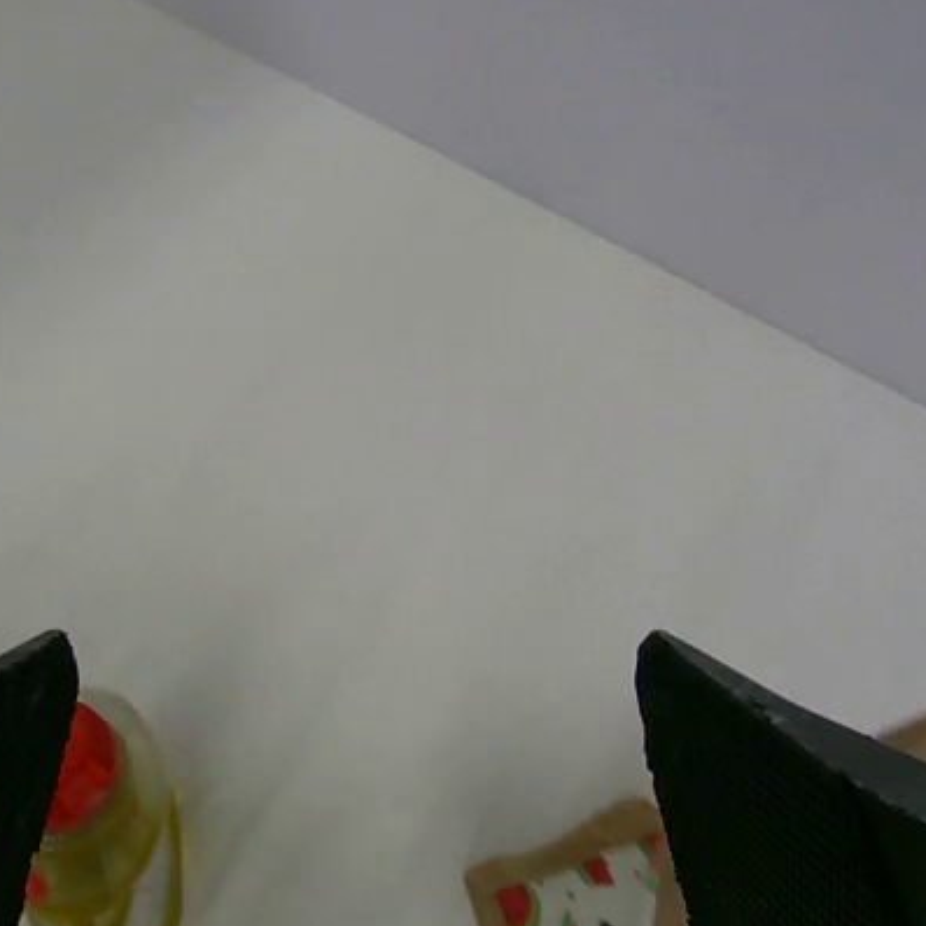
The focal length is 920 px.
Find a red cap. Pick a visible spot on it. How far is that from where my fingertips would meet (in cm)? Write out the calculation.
Where the fingertips would meet: at (352, 647), depth ~ 14.9 cm
Red cap: at (92, 754), depth ~ 21.3 cm
Forward = object depth - fingertip depth = 21.3 - 14.9 = 6.4 cm
Right of the fingertips ~ -6.2 cm
Down from the fingertips ~ 3.4 cm
Total distance = sqrt(forward**2 + right**2 + down**2) = sqrt(6.4**2 + (-6.2)**2 + 3.4**2) = 9.5 cm
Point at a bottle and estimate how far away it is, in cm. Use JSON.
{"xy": [103, 899], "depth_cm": 23.8}
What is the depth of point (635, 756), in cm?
43.5
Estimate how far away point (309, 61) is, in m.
0.614
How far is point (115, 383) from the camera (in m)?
0.489
